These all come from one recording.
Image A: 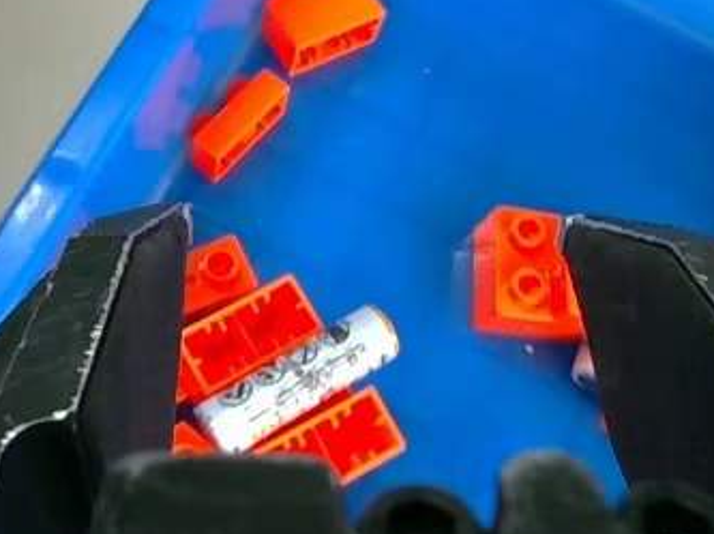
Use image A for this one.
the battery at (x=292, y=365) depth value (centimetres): 18.9
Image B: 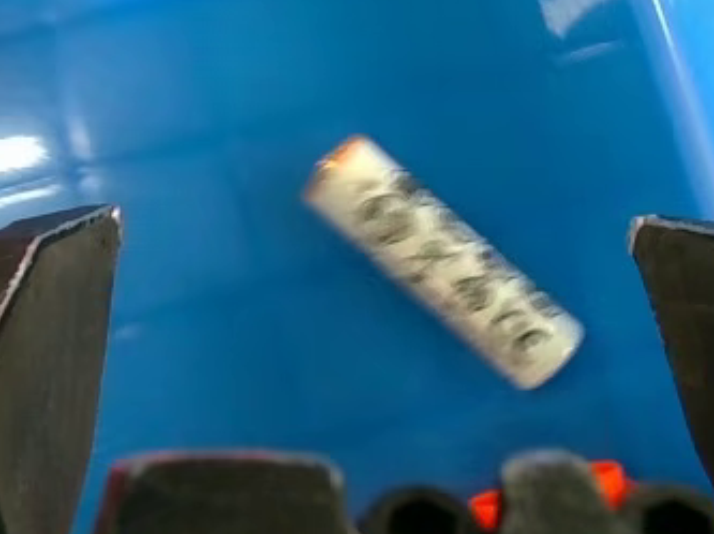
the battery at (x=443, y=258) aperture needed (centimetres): 1.5
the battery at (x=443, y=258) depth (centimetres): 14.5
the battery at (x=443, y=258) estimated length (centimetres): 5.5
